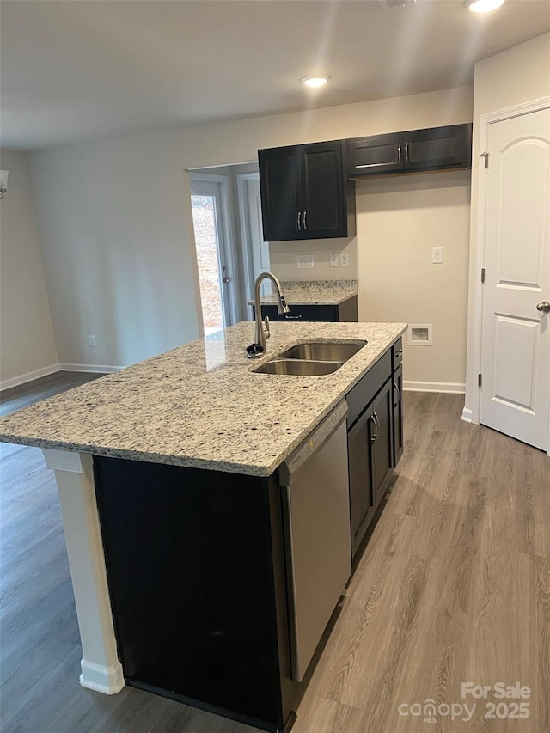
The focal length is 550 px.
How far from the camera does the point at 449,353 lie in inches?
184

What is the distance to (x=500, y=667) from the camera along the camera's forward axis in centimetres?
184

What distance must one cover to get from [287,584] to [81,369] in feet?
17.4

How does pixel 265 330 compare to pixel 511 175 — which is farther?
pixel 511 175

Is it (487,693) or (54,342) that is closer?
(487,693)

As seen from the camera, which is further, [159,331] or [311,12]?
[159,331]

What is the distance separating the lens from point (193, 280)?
5.48 meters

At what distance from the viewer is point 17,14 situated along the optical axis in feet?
7.98

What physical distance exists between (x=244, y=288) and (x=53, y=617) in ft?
16.2

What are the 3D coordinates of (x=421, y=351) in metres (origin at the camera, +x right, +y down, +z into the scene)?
(1.28, -0.13, 4.79)

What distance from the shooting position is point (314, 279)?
4984mm

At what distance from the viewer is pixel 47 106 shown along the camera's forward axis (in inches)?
158

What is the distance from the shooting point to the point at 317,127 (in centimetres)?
461

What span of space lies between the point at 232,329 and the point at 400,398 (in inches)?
42.3

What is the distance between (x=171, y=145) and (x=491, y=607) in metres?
4.71

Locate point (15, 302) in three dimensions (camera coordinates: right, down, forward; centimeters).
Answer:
(-278, -68, 587)

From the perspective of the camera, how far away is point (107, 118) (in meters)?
4.54

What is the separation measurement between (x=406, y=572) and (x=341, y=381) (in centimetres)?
95

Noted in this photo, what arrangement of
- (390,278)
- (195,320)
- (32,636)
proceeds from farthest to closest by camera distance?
(195,320) → (390,278) → (32,636)

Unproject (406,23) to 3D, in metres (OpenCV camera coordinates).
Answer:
(0.66, -1.72, 2.76)

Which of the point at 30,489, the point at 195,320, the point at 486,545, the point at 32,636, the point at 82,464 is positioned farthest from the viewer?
the point at 195,320

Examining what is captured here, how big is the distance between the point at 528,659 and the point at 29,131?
527 cm

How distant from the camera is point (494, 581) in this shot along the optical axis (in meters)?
2.28
